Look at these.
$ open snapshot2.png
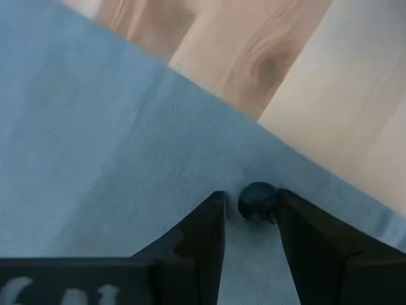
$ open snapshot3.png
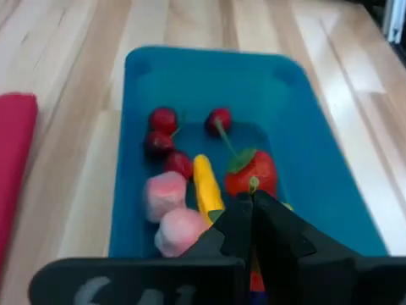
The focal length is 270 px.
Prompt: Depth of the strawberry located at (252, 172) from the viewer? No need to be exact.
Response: Approx. 0.18 metres

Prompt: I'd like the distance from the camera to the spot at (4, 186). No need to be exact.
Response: Approx. 0.19 metres

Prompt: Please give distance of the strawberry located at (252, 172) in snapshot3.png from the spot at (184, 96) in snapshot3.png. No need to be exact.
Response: Approx. 0.09 metres

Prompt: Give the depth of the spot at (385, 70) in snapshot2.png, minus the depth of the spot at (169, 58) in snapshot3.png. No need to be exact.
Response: -0.11 metres

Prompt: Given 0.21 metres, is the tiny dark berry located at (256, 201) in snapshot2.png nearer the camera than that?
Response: Yes

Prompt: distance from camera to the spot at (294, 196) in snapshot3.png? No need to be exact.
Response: Approx. 0.20 metres

